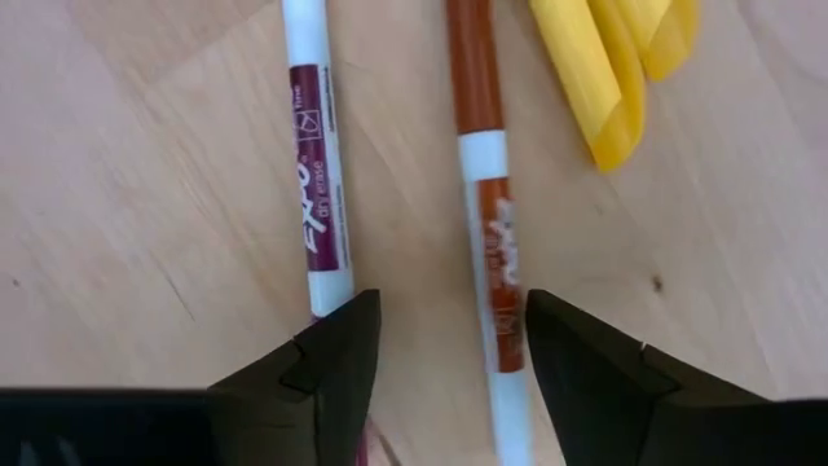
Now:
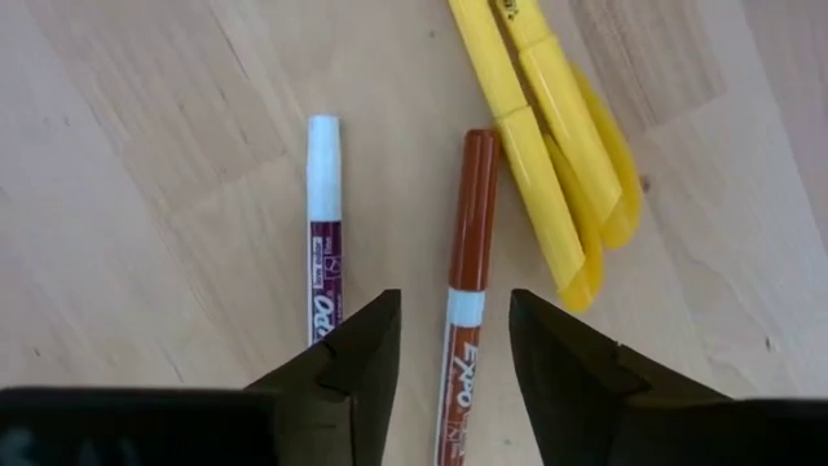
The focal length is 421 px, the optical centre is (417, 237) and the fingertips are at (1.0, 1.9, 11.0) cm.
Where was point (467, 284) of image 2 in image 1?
[478, 122]
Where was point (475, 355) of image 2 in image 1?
[511, 213]
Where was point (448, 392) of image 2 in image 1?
[489, 270]
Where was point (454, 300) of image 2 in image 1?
[468, 151]
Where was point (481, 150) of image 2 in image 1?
out of view
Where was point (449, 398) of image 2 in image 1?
[492, 278]
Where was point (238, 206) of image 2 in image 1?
[225, 71]
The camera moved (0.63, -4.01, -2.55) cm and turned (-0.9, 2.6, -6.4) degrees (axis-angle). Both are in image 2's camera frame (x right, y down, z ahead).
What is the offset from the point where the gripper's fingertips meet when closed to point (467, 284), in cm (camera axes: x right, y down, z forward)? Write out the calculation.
In image 1: (478, 122)
Lens distortion: small
With the camera's turn undone = (478, 122) rotated by (0.9, -2.6, 6.4) degrees = (472, 122)
Disparity in y = 122 − 284 = -162 px
Pixels from centre = 122 − 237 = -115 px
Depth = (focal length × move down − pixels from centre × move ahead) / disparity = (421 × (-4.01) − (-115) × (-2.55)) / (-162) = (-1688.21 − 293.25) / (-162) = -1981.46 / (-162) = 12.2 cm
Right of the camera = (x − centre x) × depth / focal length = (467 − 417) × 12.2 / 421 = 1.4 cm
Down from the camera = (y − centre y) × depth / focal length = (284 − 237) × 12.2 / 421 = 1.4 cm
From the fingertips = (right, down, depth) − fingertips = (1.4, 1.4, 12.2) − (1.0, 1.9, 11.0) = (0.4, -0.5, 1.2) cm
Would closing now pinch that exact spot? maybe
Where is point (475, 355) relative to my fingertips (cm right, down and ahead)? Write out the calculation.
In image 1: (511, 213)
Lens distortion: small
With the camera's turn undone = (511, 213) rotated by (0.9, -2.6, 6.4) degrees = (494, 216)
Disparity in y = 216 − 355 = -139 px
Pixels from centre = 216 − 237 = -21 px
Depth = (focal length × move down − pixels from centre × move ahead) / disparity = (421 × (-4.01) − (-21) × (-2.55)) / (-139) = (-1688.21 − 53.55) / (-139) = -1741.76 / (-139) = 12.5 cm
Right of the camera = (x − centre x) × depth / focal length = (475 − 417) × 12.5 / 421 = 1.7 cm
Down from the camera = (y − centre y) × depth / focal length = (355 − 237) × 12.5 / 421 = 3.5 cm
From the fingertips = (right, down, depth) − fingertips = (1.7, 3.5, 12.5) − (1.0, 1.9, 11.0) = (0.7, 1.6, 1.5) cm
Would closing now pinch that exact spot? no
